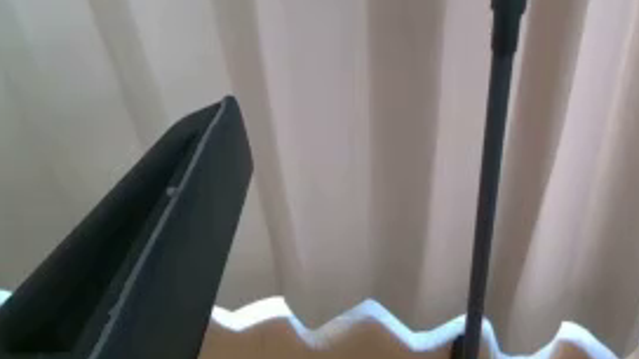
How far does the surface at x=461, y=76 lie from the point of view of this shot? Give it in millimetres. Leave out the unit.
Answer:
1034
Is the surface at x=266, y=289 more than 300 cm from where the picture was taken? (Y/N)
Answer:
N
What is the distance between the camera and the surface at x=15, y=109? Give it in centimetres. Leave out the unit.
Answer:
125.9
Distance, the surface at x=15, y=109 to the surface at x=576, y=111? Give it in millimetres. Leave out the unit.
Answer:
831
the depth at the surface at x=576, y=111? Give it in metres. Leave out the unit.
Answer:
1.031
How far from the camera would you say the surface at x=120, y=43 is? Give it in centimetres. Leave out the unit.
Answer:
113.7
